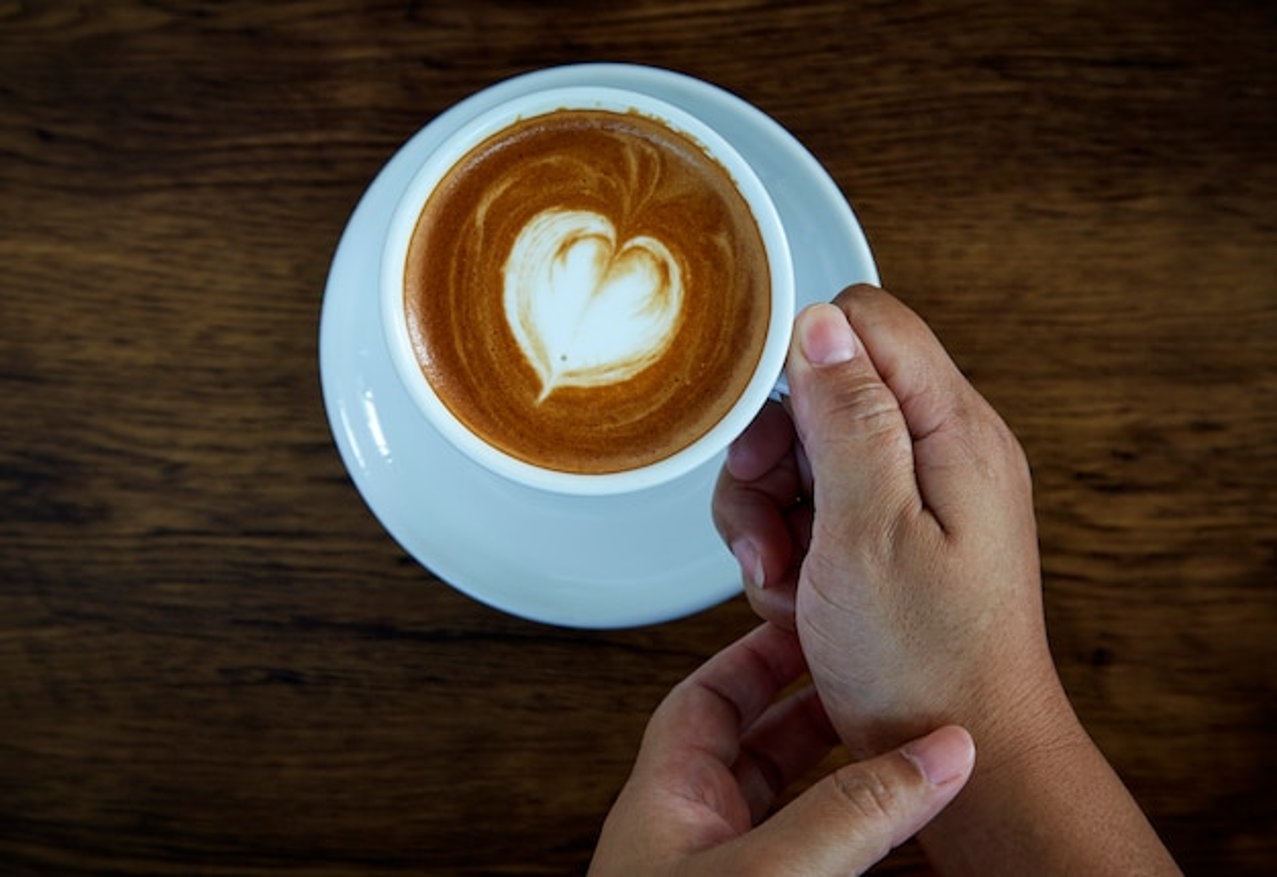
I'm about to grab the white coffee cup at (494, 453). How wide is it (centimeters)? 10.2 centimeters
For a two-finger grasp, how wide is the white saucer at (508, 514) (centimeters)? 14.9 centimeters
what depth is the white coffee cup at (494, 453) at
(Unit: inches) 16.9 inches
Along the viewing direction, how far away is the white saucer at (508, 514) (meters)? 0.471 meters
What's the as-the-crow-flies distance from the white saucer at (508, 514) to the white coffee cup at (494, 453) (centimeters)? 4.6 centimeters
